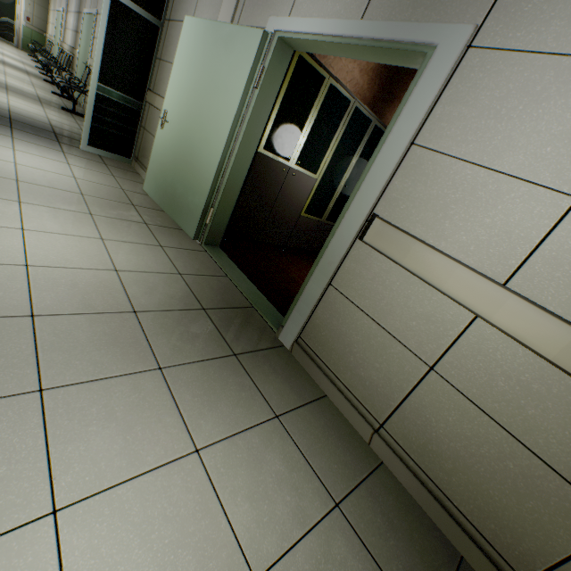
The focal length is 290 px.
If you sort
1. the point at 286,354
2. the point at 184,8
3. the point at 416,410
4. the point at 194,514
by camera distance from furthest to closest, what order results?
the point at 184,8, the point at 286,354, the point at 416,410, the point at 194,514

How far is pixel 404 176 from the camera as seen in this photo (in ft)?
5.48

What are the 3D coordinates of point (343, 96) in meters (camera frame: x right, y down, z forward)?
(0.71, -2.30, 3.48)

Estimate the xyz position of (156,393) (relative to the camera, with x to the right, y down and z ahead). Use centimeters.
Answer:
(-65, 54, 143)

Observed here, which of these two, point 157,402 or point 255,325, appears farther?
point 255,325

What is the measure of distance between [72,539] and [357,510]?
115cm

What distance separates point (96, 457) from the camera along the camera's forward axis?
1093mm

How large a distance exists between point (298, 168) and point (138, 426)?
334 centimetres

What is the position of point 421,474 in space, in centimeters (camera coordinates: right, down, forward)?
(75, 104, 157)

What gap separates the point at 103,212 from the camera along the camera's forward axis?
2873 mm

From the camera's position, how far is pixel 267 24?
252cm

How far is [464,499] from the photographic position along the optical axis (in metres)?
1.42

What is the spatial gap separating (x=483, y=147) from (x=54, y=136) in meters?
5.53

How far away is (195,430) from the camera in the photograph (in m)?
1.36

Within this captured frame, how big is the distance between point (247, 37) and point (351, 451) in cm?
338

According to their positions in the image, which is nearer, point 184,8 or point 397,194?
point 397,194

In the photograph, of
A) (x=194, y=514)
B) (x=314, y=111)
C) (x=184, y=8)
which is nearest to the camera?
(x=194, y=514)

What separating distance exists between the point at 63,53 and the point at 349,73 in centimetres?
1145

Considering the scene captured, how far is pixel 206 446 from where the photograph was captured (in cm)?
131

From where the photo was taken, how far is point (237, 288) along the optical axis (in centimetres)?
275

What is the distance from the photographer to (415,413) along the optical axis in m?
1.60

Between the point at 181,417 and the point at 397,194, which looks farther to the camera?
the point at 397,194

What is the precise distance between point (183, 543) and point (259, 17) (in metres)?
3.75
